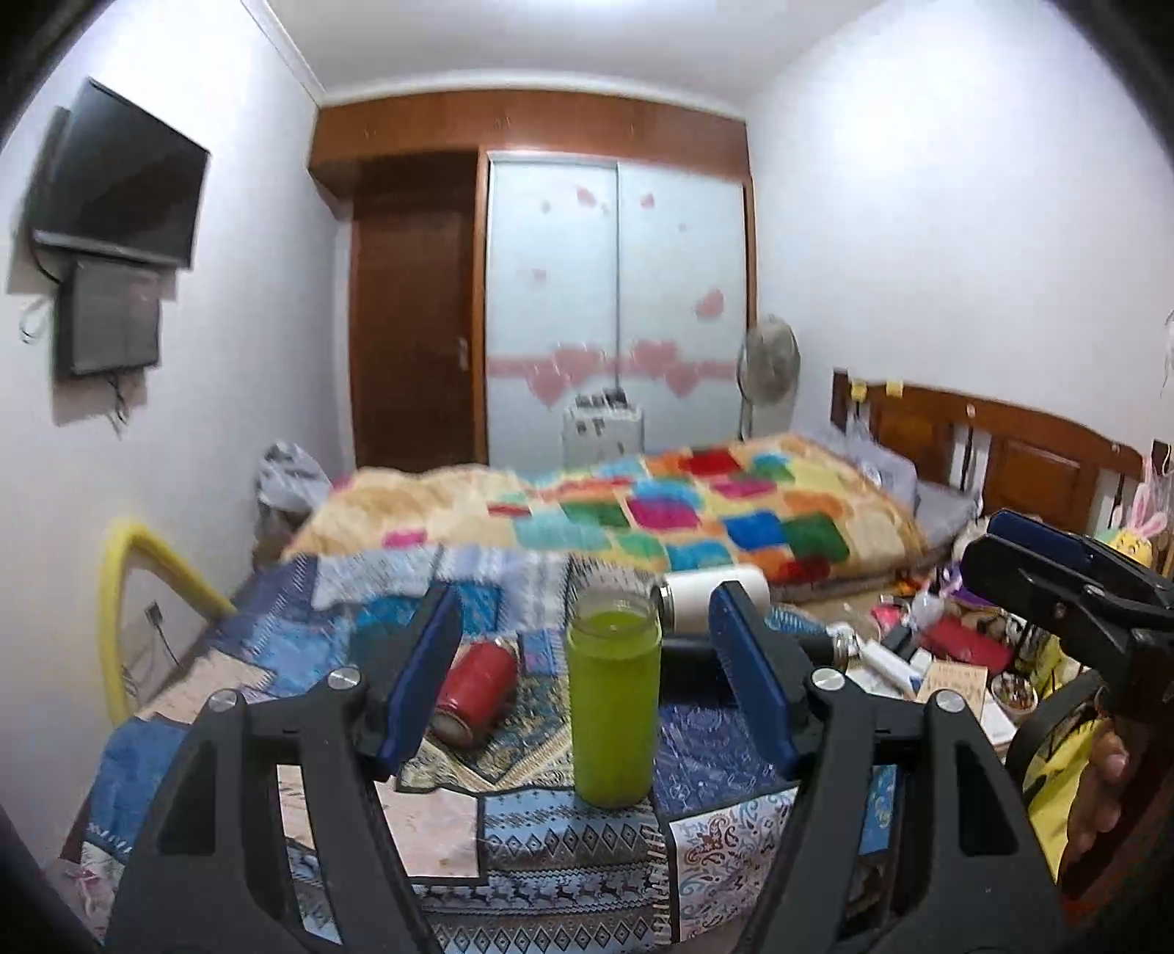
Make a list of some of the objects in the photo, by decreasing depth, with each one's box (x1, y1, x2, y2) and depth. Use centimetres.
1. white suitcase: [562, 390, 644, 469], 204.3 cm
2. electric fan: [737, 316, 800, 440], 193.9 cm
3. white plastic bag: [257, 442, 331, 517], 161.5 cm
4. colorful blanket: [289, 434, 925, 587], 106.5 cm
5. white bottle: [652, 564, 770, 634], 49.6 cm
6. red bottle: [430, 641, 517, 748], 36.9 cm
7. green bottle: [565, 590, 661, 808], 25.8 cm

